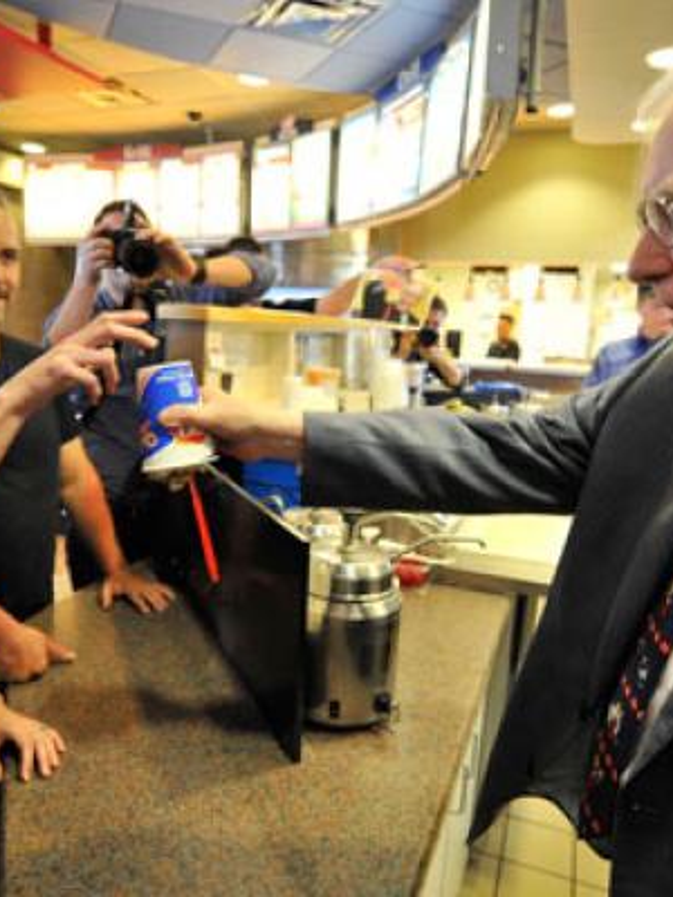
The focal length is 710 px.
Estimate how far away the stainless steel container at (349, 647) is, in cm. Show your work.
Opposite edges: (357, 542), (354, 730)
True size ≈ 30.8 cm
Size in pixels = √((357 - 354)² + (730 - 542)²) = 188 px
Depth = focal length · true size / size in pixels = 710 · 30.8 / 188 = 116.3 cm
